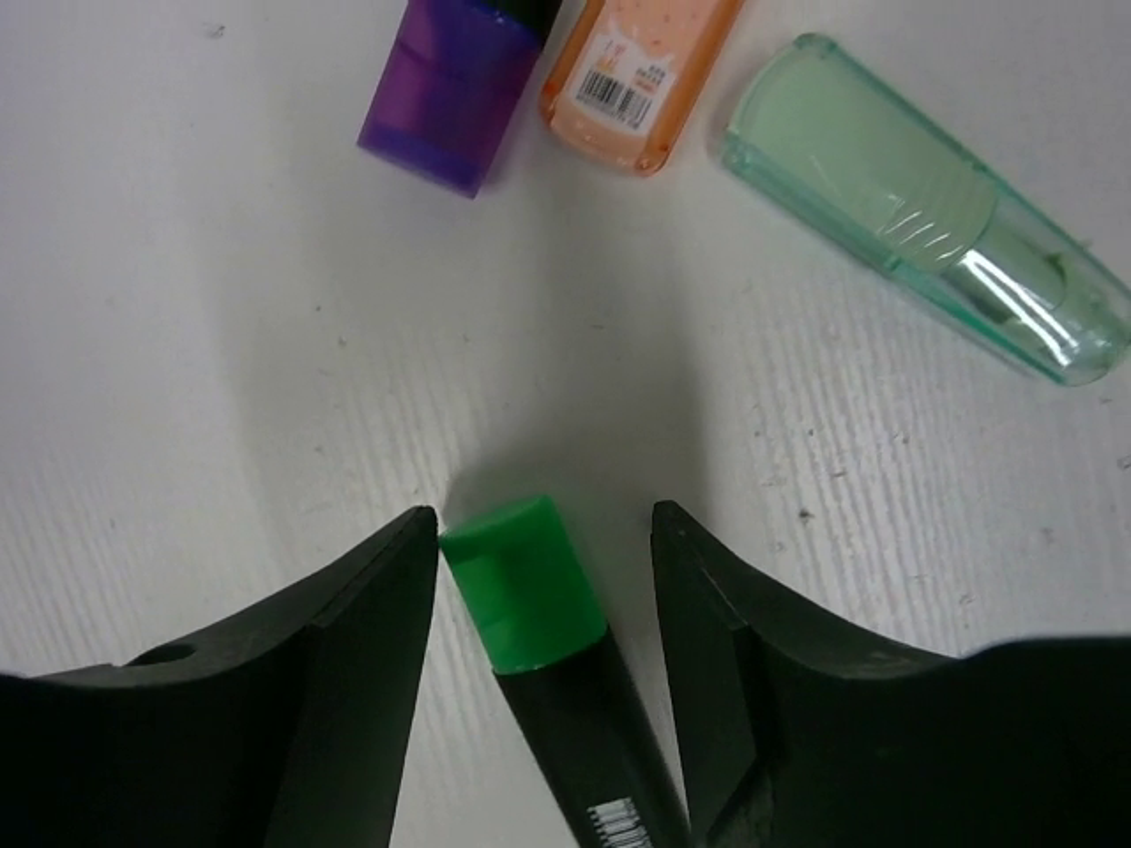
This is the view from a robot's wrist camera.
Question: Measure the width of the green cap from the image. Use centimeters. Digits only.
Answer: 2.5

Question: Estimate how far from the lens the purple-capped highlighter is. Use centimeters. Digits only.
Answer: 13.0

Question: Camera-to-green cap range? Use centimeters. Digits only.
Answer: 14.0

